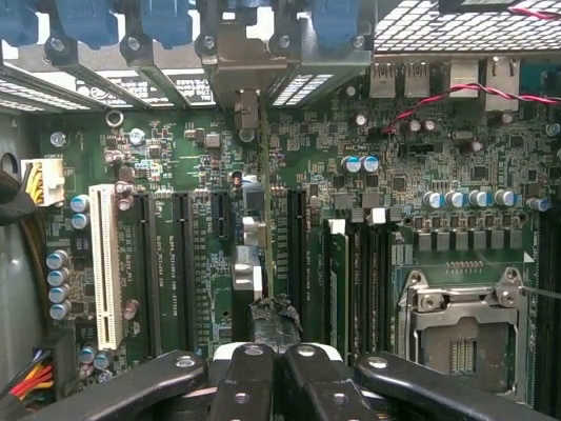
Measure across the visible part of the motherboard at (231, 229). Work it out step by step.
Actual span ≈ 27.2 cm
Endpoints: (49, 224), (538, 240)
Apparent span = √((538 - 49)² + (240 - 224)²) = 489 px
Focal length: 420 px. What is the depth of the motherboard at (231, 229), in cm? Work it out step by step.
Depth = focal length × actual span / apparent span = 420 × 27.2 / 489 = 23.4 cm
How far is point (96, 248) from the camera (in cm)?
21.3
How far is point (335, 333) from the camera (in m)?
0.222
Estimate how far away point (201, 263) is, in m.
0.227
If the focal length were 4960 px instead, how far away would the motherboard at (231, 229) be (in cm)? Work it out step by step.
Depth = focal length × actual span / apparent span = 4960 × 27.2 / 489 = 275.9 cm
